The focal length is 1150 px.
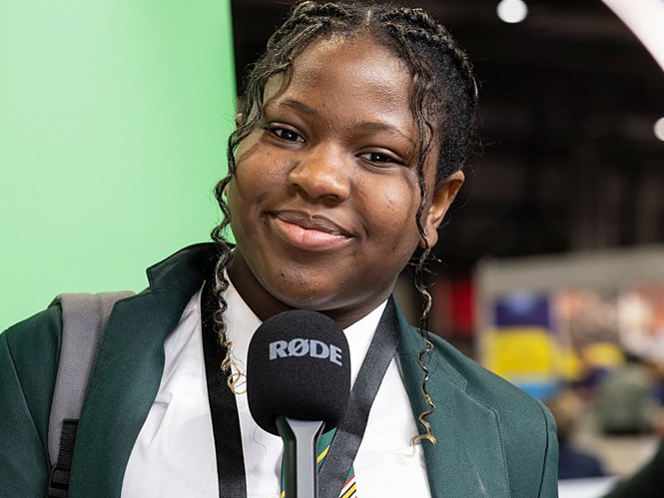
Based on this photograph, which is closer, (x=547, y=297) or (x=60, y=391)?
(x=60, y=391)

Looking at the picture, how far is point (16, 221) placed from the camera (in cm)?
133

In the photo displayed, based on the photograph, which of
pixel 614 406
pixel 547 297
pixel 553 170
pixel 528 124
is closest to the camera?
pixel 614 406

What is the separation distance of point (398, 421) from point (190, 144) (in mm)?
635

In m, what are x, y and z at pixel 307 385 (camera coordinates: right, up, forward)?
(-0.01, -0.08, 0.69)

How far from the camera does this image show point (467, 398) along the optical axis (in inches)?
37.3

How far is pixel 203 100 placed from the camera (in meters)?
1.48

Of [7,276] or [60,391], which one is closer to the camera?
[60,391]

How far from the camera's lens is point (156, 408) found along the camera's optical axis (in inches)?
34.6

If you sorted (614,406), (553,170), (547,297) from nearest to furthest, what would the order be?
(614,406), (547,297), (553,170)

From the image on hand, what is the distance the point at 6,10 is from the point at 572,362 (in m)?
7.14

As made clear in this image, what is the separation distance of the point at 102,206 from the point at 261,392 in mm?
745

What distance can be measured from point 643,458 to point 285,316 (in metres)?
6.27

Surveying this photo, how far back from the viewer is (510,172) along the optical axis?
490 inches

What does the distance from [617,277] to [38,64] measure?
6.82m

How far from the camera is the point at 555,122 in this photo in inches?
398

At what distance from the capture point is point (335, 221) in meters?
0.83

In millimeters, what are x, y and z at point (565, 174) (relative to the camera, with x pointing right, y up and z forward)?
(2400, 768, 11940)

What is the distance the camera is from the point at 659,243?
41.1ft

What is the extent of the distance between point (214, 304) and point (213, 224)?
22.1 inches

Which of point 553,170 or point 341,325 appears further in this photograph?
point 553,170

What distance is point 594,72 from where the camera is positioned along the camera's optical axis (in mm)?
8798

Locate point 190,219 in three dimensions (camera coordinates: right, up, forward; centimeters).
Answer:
(-18, 4, 144)
